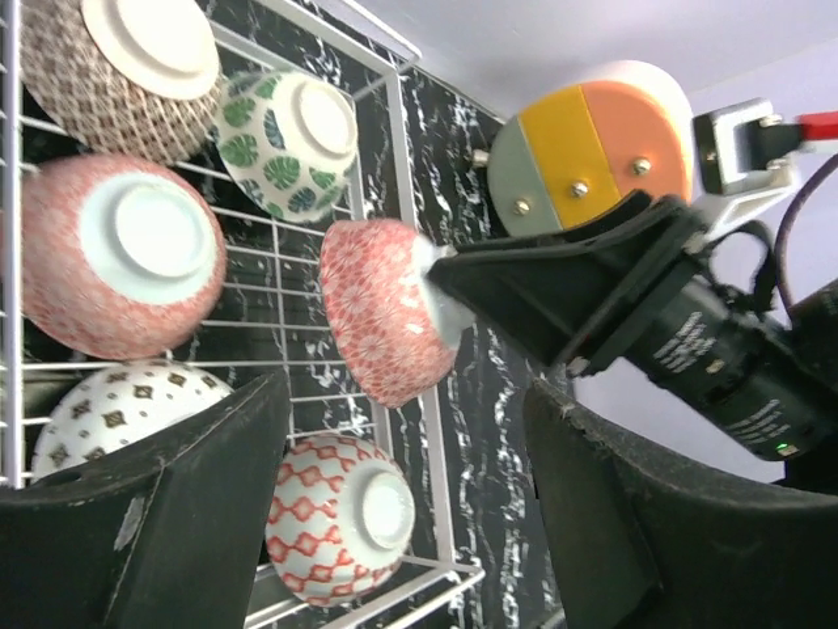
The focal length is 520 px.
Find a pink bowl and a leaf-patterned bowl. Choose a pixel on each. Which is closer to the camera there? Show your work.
Pink bowl: at (394, 350), depth ~ 25.7 cm
Leaf-patterned bowl: at (286, 130), depth ~ 34.6 cm
Depths: 25.7 < 34.6
Answer: pink bowl
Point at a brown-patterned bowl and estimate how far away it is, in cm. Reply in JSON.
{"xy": [126, 77], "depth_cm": 26.5}
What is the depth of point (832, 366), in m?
0.23
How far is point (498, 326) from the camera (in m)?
0.26
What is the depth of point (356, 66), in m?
0.56
